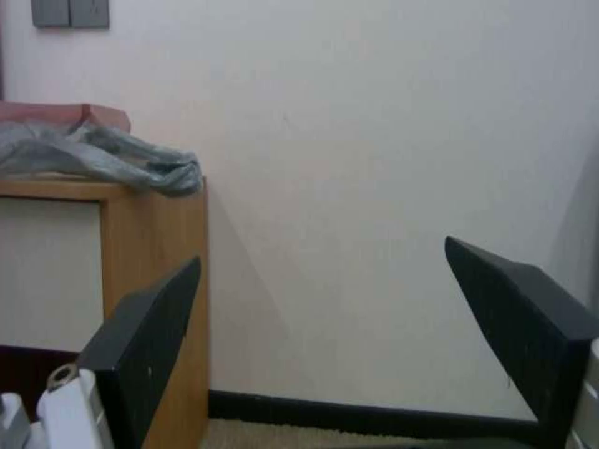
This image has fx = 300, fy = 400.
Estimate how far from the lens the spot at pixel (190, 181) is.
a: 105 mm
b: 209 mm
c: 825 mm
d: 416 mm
d
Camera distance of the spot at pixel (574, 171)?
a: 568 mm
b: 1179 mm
a
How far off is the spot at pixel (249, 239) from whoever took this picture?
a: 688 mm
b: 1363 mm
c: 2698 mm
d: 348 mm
a
